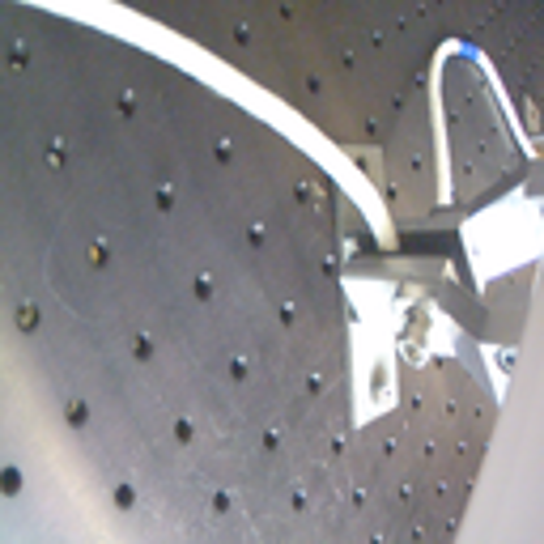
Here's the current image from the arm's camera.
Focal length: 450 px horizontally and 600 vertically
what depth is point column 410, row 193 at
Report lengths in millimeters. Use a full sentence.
Point column 410, row 193 appears at a camera distance of 215 mm.
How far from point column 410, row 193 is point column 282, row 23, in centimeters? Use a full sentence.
Point column 282, row 23 and point column 410, row 193 are 9.1 cm apart.
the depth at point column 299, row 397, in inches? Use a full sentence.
Point column 299, row 397 is at a depth of 6.7 in.
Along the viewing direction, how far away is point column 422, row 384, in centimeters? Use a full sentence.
From the lens, point column 422, row 384 is about 22.0 cm away.
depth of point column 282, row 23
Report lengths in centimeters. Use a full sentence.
Looking through the camera, point column 282, row 23 is about 16.9 cm away.
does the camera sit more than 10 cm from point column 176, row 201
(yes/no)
Yes
